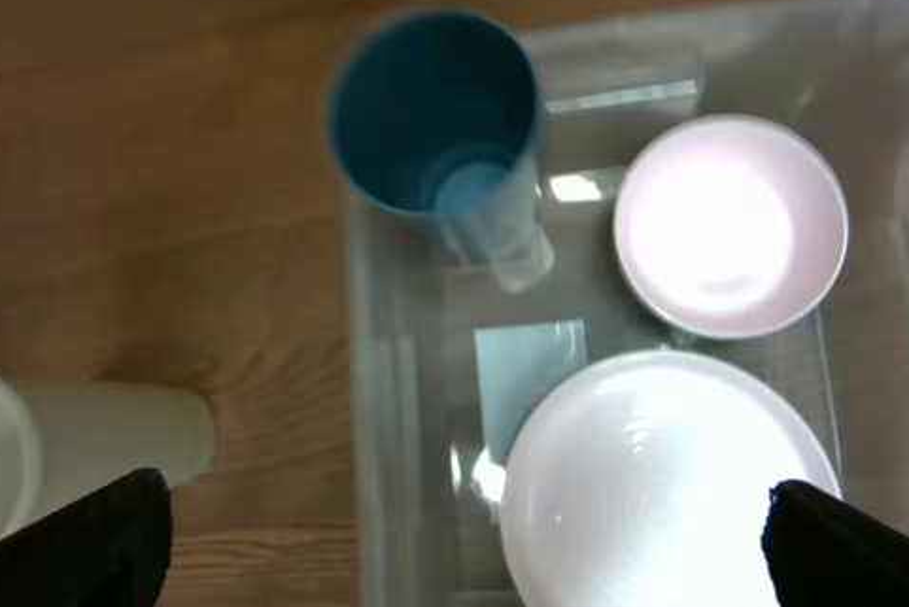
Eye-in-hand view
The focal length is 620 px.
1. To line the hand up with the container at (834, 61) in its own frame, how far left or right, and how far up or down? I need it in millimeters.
The gripper should go 178 mm right and 39 mm up.
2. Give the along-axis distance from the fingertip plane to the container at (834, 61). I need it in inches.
9.8 in ahead.
